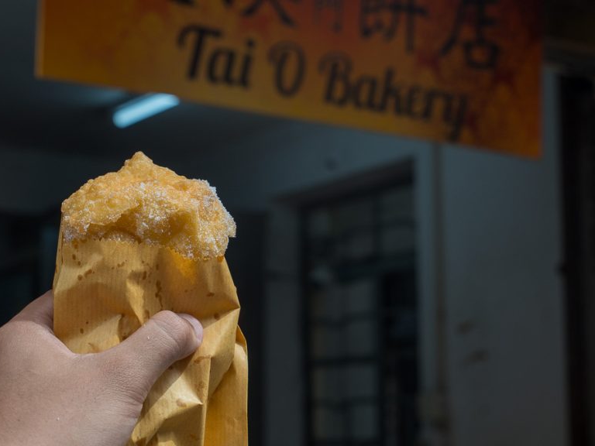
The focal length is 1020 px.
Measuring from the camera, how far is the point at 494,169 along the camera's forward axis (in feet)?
19.9

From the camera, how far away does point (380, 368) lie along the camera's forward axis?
277 inches

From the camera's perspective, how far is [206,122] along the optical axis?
7.83 metres

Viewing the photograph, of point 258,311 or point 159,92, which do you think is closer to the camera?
point 159,92

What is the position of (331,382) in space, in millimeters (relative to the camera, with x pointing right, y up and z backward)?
(257, -1194, -7590)

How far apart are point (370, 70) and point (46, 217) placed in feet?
18.3

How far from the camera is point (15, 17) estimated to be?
5775 millimetres

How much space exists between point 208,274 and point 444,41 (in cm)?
301

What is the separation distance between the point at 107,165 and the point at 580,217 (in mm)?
4923

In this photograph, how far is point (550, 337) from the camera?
18.4 feet

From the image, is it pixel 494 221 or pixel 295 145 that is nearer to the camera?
pixel 494 221

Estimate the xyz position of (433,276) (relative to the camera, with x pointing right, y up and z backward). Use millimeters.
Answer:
(847, -336, -6362)

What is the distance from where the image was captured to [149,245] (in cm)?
94

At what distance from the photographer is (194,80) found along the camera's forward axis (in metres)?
3.29

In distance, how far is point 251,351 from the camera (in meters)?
7.57

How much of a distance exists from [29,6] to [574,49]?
3.00 metres

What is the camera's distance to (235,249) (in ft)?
25.6

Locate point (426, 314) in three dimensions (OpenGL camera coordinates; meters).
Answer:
(0.81, -0.57, -6.39)

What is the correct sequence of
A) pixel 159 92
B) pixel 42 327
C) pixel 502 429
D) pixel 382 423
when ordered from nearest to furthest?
1. pixel 42 327
2. pixel 159 92
3. pixel 502 429
4. pixel 382 423

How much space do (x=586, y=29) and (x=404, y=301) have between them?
2854 mm

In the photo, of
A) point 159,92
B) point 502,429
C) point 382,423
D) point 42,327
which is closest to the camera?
point 42,327

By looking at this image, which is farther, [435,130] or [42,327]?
[435,130]

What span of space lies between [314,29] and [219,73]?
423mm
